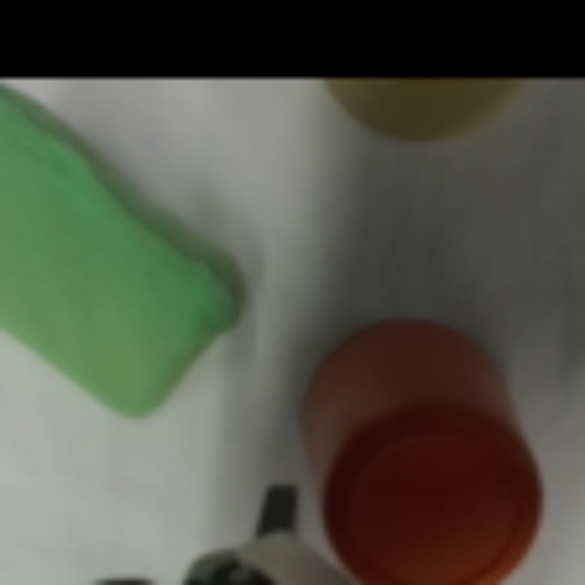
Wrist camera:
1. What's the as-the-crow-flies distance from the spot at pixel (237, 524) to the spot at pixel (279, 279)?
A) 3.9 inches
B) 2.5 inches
A) 3.9 inches
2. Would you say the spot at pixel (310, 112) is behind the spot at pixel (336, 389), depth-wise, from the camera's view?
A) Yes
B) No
A) Yes
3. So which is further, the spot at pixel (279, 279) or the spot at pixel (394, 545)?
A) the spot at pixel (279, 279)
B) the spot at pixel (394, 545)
A) the spot at pixel (279, 279)
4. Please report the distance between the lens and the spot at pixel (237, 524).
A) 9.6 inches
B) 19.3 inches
A) 9.6 inches
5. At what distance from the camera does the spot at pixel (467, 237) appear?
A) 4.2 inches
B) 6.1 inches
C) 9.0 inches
C) 9.0 inches
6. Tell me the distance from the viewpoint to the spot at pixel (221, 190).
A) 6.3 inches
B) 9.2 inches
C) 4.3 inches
B) 9.2 inches
